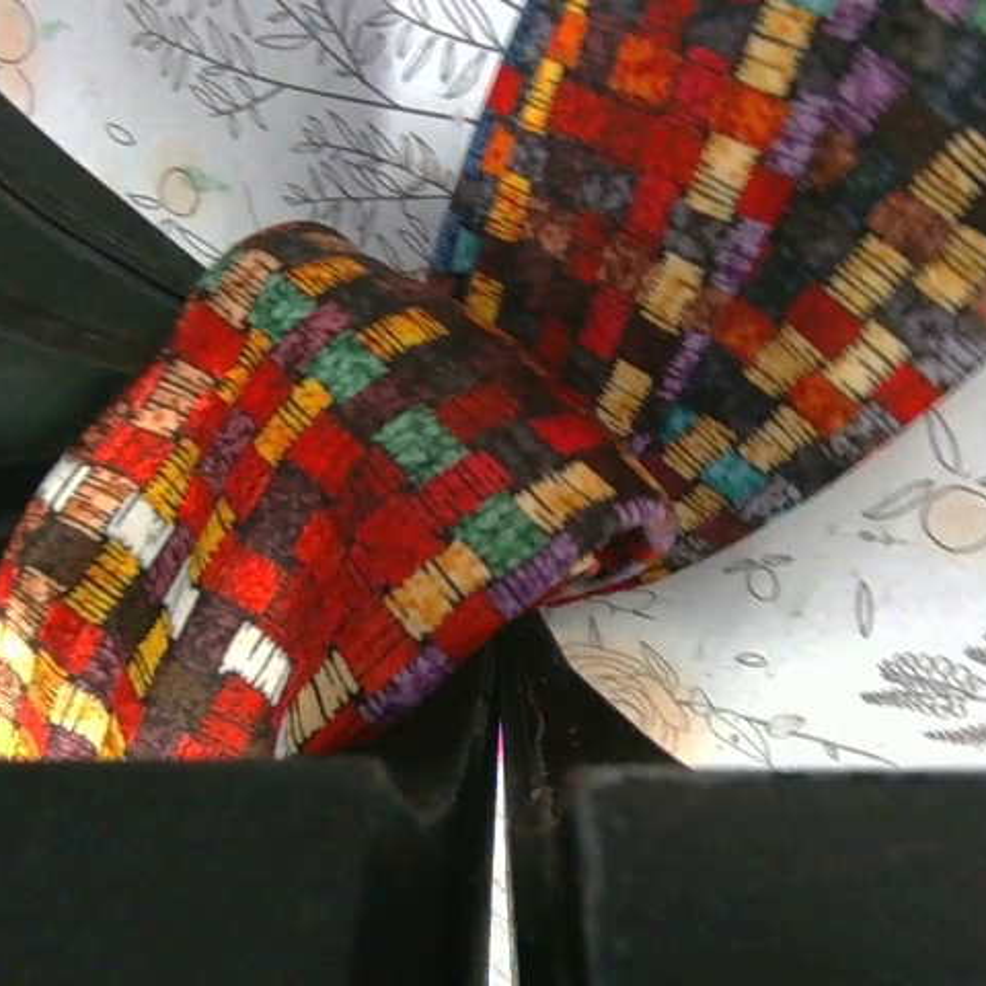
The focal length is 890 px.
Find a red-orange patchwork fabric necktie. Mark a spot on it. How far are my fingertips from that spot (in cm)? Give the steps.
Where the fingertips would meet: at (504, 613), depth ≈ 14.9 cm
Red-orange patchwork fabric necktie: at (793, 190), depth ≈ 9.9 cm
Ahead = object depth - fingertip depth = 9.9 - 14.9 = -5.0 cm
Right of the fingertips ≈ 3.3 cm
Down from the fingertips ≈ -5.3 cm
Distance = √(ahead² + right² + down²) = √((-5.0)² + 3.3² + (-5.3)²) = 8.0 cm
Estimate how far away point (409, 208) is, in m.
0.133
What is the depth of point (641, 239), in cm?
10.8
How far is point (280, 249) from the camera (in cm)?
10.0
